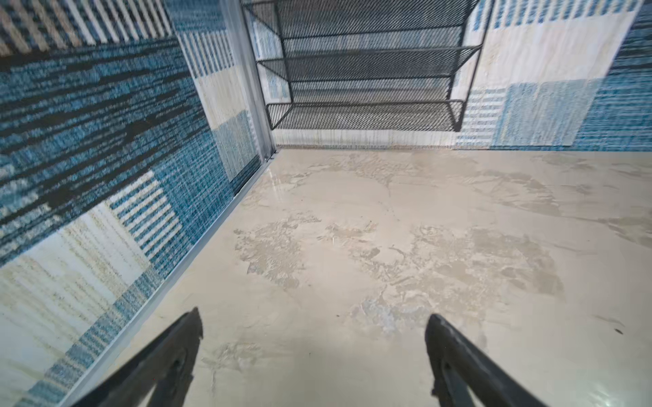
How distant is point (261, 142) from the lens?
0.59 m

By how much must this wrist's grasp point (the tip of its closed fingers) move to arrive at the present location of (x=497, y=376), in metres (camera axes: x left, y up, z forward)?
(-0.052, 0.005, -0.032)

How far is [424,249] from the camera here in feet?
0.92

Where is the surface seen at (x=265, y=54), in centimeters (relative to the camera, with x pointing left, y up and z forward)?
(10.1, 28.2, 48.3)

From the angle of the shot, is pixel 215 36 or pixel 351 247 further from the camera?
pixel 215 36

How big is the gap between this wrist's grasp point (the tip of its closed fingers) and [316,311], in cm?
15.7

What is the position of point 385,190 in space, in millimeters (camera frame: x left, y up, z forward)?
(-122, 10, 386)

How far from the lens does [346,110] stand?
49.1 centimetres

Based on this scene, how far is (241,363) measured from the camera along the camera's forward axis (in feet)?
0.69

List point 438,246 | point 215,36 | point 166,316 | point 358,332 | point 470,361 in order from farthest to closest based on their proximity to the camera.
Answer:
point 215,36, point 438,246, point 166,316, point 358,332, point 470,361

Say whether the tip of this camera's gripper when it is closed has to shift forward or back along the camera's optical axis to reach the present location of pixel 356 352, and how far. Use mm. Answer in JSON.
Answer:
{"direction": "forward", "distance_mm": 111}

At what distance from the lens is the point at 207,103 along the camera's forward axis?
1.388 feet

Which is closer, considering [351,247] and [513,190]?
[351,247]

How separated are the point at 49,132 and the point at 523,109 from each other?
69.6cm

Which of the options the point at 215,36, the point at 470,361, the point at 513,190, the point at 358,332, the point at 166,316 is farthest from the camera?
the point at 215,36

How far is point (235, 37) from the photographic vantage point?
1.545 feet

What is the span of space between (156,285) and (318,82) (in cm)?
45.0

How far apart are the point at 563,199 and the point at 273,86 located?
1.755 feet

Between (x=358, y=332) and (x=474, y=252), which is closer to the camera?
(x=358, y=332)

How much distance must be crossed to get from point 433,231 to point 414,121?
0.24 meters

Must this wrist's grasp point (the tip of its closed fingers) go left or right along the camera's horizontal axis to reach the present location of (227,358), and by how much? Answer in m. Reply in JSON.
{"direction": "left", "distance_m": 0.080}

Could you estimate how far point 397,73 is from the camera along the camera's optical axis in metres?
0.43

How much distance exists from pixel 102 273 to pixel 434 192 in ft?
1.54

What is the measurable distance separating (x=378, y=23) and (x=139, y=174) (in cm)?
45.9

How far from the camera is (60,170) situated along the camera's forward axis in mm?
237

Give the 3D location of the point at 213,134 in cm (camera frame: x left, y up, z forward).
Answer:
(19.2, 11.3, 44.1)

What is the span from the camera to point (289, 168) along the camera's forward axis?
1.602 ft
